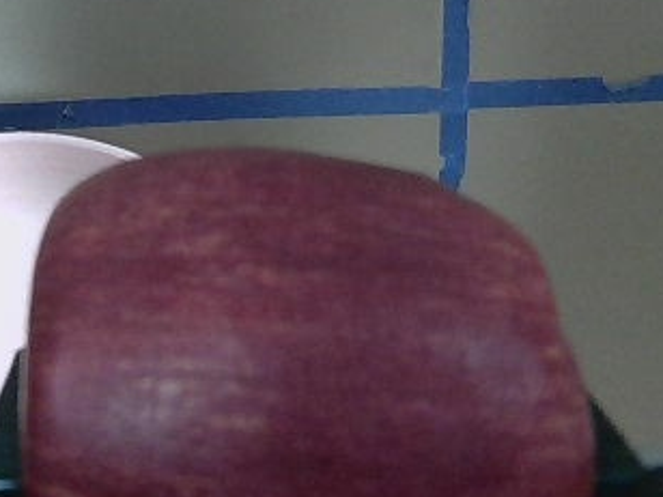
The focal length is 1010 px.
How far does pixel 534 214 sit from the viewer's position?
0.390m

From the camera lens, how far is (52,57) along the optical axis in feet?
1.121

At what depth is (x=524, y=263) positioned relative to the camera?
14.1 cm

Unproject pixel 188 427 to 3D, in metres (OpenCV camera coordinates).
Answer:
(-0.016, 0.020, 0.116)

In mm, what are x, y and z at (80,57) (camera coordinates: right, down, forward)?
(-88, -67, 343)

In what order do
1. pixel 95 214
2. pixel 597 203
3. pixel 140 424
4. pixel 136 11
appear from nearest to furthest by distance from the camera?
pixel 140 424 → pixel 95 214 → pixel 136 11 → pixel 597 203

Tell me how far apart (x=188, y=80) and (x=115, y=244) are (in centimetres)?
23.0

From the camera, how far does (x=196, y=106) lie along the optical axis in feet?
1.167

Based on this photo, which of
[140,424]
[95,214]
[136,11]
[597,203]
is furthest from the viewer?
[597,203]

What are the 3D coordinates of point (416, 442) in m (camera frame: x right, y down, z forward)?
(0.009, 0.022, 0.119)

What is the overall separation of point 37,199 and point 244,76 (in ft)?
0.281

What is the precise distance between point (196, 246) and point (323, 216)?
0.017m

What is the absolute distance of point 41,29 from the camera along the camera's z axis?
338 millimetres

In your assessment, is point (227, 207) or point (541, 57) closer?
point (227, 207)

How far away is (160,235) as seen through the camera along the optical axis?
130 mm

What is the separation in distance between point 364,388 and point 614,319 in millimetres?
309

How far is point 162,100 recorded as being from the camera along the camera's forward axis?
0.353 metres

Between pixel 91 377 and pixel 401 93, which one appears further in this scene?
pixel 401 93

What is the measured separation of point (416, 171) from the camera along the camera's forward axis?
37.7cm

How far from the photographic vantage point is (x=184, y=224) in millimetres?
131

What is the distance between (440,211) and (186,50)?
0.751 feet

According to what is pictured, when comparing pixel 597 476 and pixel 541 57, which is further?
pixel 541 57
